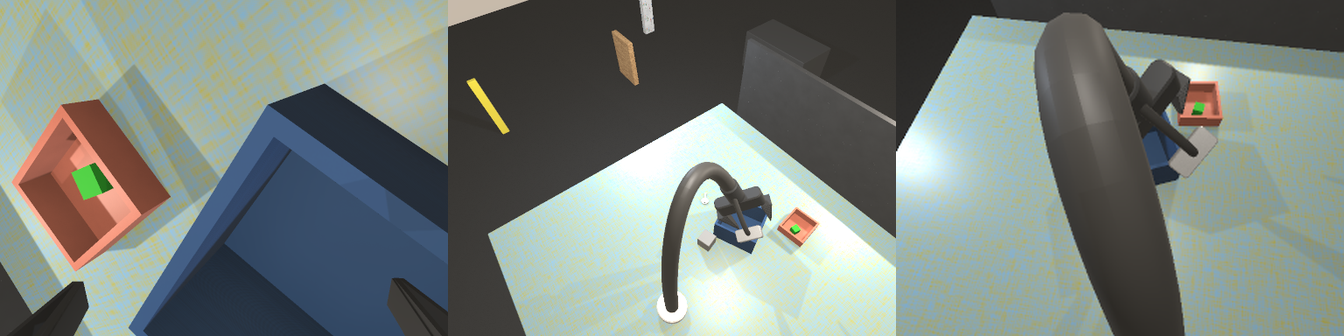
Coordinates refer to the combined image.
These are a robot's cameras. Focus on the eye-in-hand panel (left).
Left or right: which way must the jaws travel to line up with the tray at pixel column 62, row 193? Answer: left
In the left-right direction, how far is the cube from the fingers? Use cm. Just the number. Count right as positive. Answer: -10.1
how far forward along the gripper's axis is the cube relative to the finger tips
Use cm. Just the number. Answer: 12.9
